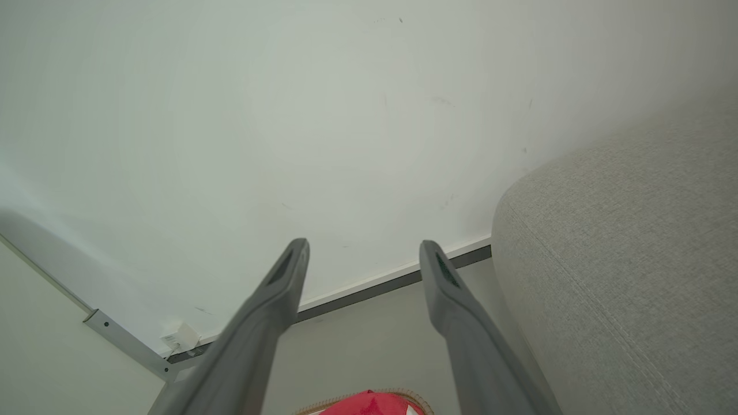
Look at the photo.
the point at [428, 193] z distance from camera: 27 in
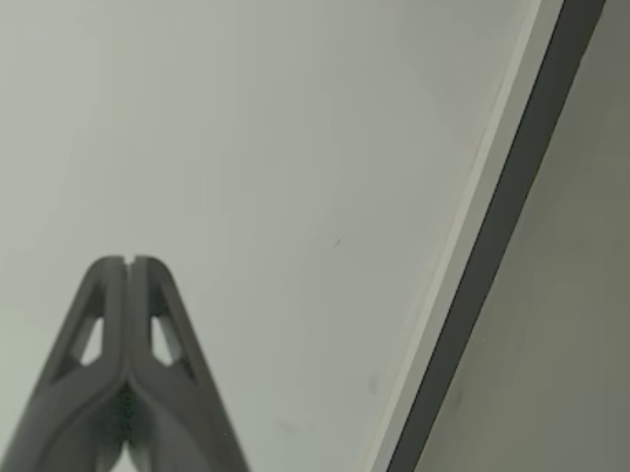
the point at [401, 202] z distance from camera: 30 in
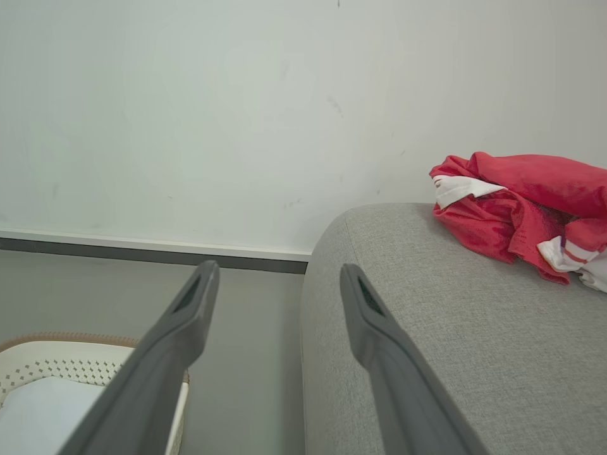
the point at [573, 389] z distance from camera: 8 in
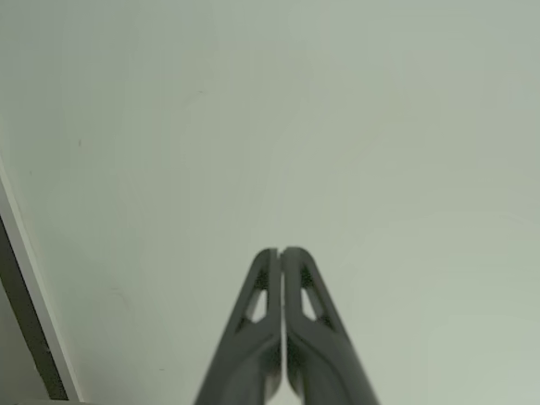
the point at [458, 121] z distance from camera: 25 in
